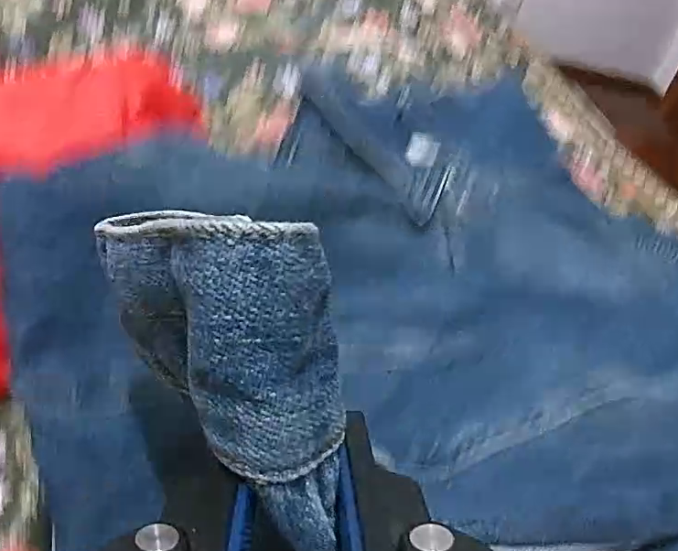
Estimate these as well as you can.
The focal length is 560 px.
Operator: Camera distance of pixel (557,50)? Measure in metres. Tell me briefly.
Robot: Approximately 1.799 meters.
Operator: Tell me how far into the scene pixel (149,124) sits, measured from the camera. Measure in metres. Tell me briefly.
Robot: About 0.313 meters from the camera.
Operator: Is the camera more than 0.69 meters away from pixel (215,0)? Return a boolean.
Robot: false
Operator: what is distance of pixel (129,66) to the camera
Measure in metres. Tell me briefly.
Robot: About 0.334 meters from the camera.
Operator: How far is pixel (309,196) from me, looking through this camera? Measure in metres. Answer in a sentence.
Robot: It's about 0.292 meters away.
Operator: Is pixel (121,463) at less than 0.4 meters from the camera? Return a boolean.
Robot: true
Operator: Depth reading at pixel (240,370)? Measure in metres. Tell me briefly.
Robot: Somewhere near 0.089 meters.
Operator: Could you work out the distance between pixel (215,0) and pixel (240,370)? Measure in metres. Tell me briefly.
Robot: 0.526 meters or so.
